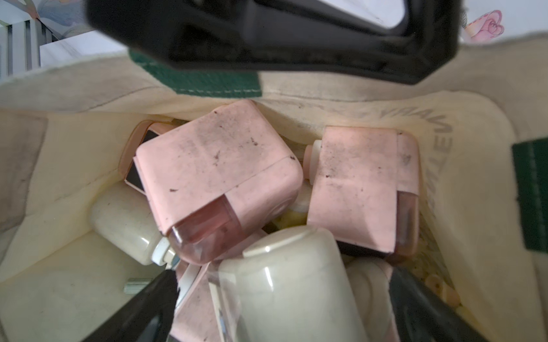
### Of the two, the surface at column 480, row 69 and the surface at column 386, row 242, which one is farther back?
surface at column 386, row 242

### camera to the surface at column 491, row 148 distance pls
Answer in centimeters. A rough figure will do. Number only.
10

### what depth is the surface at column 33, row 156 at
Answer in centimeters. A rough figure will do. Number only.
12

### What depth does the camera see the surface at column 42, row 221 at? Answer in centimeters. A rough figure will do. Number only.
14

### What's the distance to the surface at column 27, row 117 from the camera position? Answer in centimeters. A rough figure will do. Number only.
10

